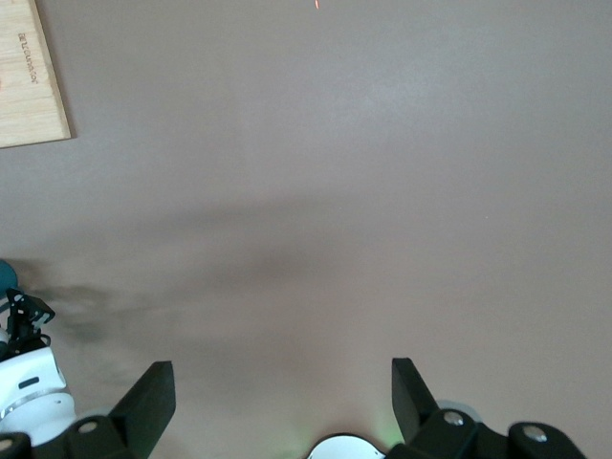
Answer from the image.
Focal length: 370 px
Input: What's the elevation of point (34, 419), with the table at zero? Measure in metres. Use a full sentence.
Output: Measured up from the table, point (34, 419) is at 0.257 m.
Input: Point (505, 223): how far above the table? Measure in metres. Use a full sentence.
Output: Point (505, 223) is 0.000 m above the table.
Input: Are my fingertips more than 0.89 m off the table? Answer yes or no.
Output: no
